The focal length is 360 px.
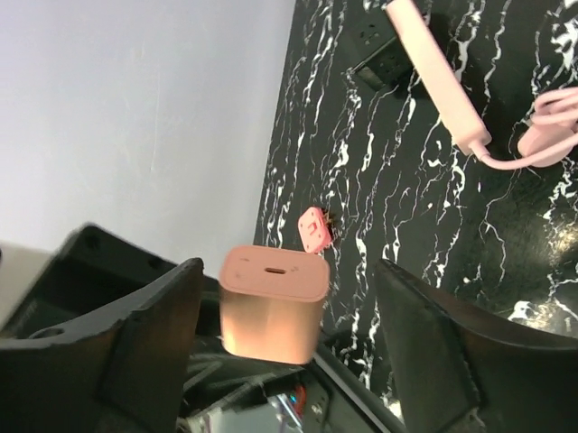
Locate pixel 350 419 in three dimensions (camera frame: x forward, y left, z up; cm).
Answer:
(49.2, -8.2, -27.9)

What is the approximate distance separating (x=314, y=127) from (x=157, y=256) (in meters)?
0.459

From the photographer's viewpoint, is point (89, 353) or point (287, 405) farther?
point (287, 405)

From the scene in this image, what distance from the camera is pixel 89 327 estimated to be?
0.078 meters

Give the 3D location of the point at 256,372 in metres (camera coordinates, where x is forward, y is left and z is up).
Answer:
(0.173, 0.017, -0.075)

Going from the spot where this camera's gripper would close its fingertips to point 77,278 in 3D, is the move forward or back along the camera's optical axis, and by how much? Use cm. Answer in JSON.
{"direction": "forward", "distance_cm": 2.2}

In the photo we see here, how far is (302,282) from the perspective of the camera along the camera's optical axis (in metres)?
0.132

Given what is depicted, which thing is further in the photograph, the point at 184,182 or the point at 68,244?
the point at 184,182

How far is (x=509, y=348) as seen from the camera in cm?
5.5

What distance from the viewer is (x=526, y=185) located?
1.032 feet

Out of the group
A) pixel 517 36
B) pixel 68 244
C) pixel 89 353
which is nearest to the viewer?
pixel 89 353

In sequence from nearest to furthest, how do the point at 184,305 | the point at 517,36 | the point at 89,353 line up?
the point at 89,353
the point at 184,305
the point at 517,36

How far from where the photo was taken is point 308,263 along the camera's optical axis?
13.8cm

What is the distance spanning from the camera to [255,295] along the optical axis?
0.128 meters

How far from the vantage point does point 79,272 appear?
0.173 m

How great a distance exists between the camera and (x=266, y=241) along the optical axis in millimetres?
724

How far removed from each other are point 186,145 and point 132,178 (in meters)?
0.120

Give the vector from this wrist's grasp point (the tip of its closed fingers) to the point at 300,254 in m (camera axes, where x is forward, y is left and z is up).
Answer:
(-0.008, -0.005, 0.006)

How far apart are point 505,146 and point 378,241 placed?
7.34 inches

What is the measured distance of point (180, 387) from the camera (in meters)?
0.116

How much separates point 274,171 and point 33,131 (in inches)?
16.24

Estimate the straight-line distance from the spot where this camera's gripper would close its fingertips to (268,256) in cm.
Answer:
1.3

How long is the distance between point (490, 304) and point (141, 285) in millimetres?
315

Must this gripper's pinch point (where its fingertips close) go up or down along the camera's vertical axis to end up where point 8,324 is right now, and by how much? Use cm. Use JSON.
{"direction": "down", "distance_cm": 2.4}

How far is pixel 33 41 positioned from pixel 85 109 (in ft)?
0.371

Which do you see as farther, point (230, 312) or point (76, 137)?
point (76, 137)

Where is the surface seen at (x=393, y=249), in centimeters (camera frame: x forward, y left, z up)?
(44.2, -12.6, -3.6)
